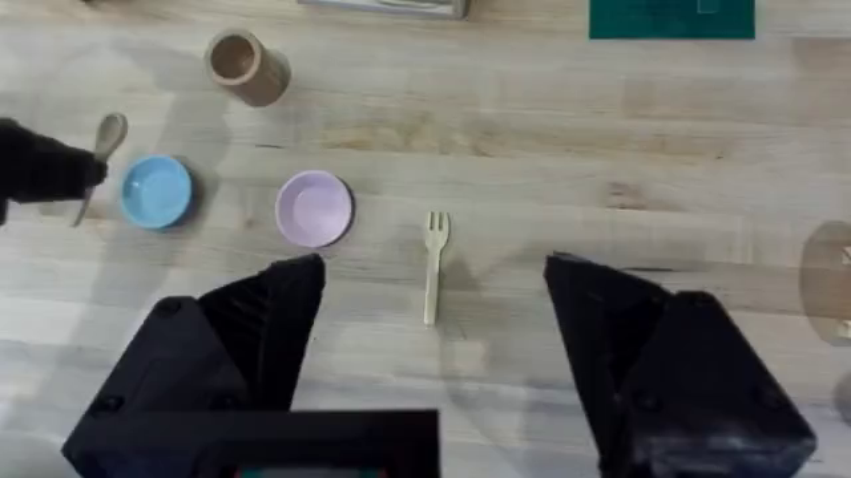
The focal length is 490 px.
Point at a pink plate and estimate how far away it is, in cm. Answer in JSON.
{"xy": [314, 198], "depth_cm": 50.2}
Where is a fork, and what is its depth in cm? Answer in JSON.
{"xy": [439, 218], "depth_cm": 49.3}
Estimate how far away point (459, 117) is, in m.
0.502
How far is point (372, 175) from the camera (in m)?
0.504
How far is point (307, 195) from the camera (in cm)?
50.3
